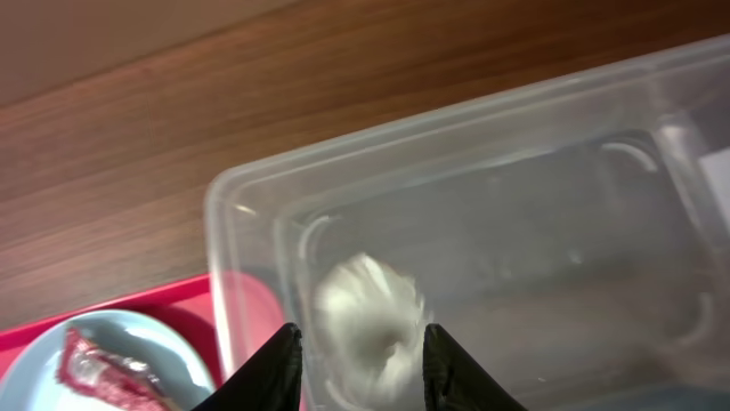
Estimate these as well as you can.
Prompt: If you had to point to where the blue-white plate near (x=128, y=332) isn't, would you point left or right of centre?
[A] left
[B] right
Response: B

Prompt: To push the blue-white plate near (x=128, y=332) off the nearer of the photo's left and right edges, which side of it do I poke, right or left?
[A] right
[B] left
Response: A

